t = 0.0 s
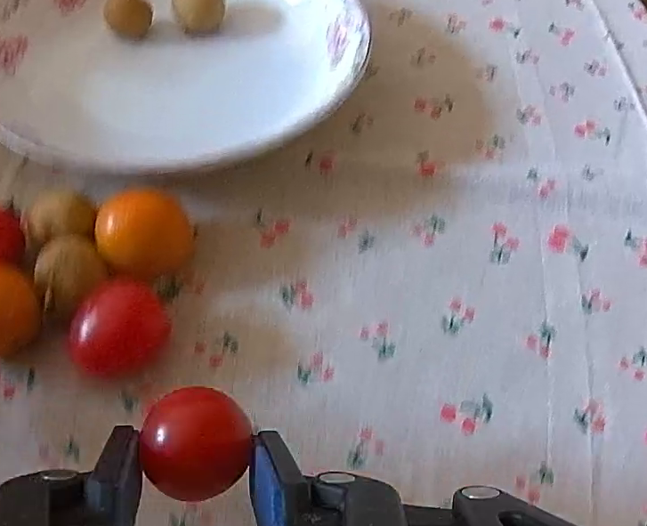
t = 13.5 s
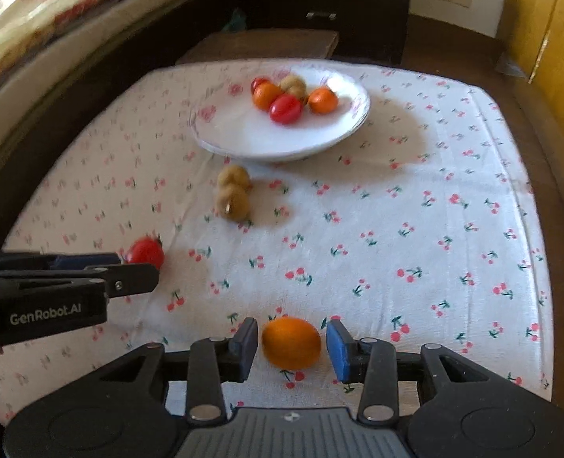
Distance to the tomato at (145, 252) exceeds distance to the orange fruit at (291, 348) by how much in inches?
3.1
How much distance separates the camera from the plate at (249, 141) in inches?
11.5
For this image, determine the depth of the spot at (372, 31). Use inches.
30.9
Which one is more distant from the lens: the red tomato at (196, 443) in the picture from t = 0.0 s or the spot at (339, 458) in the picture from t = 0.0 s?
spot at (339, 458) in the picture from t = 0.0 s
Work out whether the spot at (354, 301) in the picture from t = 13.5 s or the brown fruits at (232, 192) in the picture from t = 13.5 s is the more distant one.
brown fruits at (232, 192) in the picture from t = 13.5 s
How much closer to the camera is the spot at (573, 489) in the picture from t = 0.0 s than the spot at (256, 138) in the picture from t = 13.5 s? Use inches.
3.3
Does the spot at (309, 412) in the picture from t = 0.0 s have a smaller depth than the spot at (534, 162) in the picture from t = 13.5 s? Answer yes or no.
Yes.
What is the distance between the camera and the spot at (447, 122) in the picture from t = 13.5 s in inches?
11.6
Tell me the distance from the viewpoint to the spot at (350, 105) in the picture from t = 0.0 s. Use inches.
12.1
